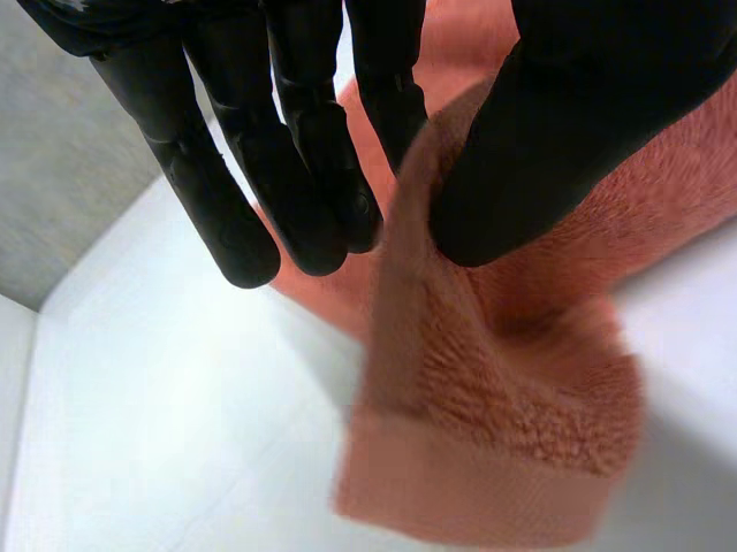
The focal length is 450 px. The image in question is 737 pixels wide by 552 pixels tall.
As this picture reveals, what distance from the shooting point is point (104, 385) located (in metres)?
0.359

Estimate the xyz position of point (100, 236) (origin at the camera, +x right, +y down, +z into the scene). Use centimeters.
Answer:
(-37.7, -6.1, 63.0)

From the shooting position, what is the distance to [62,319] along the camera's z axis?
1.714 ft

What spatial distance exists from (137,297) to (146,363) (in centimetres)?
11.4

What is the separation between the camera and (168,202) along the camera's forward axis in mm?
538

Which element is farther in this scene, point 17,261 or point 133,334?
point 17,261

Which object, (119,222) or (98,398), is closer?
(98,398)

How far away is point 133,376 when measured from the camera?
338mm

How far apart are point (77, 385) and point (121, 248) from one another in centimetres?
20.5

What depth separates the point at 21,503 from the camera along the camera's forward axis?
328 mm

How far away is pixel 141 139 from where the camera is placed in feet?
2.010

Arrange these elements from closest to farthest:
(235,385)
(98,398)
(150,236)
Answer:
(235,385) → (98,398) → (150,236)

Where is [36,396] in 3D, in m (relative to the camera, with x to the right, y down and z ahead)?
(-0.322, 0.113, 0.433)

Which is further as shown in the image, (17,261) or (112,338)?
(17,261)

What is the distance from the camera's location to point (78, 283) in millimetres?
569

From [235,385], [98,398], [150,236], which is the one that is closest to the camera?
[235,385]

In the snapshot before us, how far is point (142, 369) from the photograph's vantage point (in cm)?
33.5

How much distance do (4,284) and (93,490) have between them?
1.505 feet

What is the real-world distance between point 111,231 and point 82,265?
0.191 feet

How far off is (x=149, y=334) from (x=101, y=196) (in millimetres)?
350

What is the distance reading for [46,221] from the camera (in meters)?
0.593

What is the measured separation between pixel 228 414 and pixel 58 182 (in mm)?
511

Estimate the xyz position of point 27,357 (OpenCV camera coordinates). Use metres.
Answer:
(-0.389, 0.088, 0.508)
